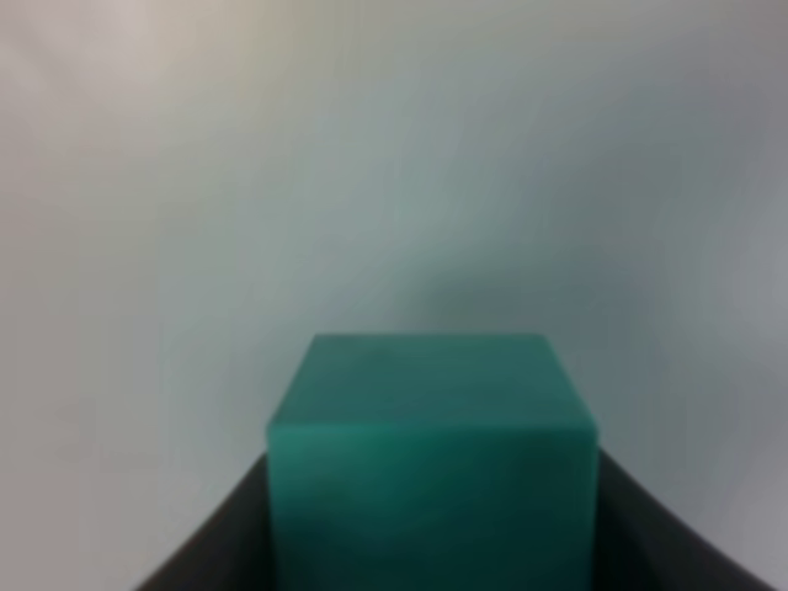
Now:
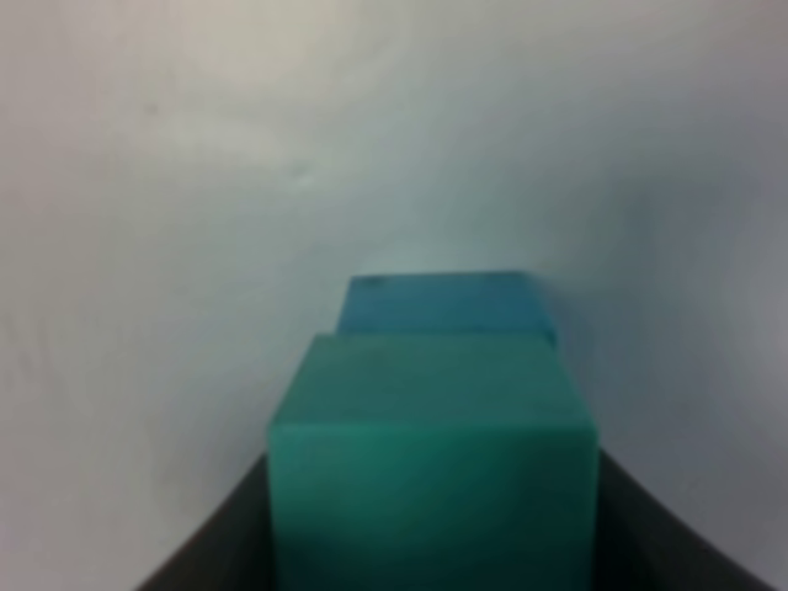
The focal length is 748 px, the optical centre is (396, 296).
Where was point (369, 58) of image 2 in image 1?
out of view
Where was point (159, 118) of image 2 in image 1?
out of view
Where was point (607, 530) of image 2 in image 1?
on the gripper
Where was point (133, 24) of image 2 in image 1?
out of view
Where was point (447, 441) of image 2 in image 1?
moved
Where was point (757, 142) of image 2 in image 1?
out of view
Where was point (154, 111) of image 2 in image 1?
out of view
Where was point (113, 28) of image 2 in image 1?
out of view
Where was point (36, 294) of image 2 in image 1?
out of view
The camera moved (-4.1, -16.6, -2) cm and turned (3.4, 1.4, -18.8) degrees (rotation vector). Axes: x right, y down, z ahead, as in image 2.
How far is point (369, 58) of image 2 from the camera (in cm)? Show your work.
Same point in image 1: out of view, so can't triangulate
Depth ≈ 16.9 cm
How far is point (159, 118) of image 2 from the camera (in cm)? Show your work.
Same point in image 1: out of view, so can't triangulate
Depth ≈ 17.1 cm
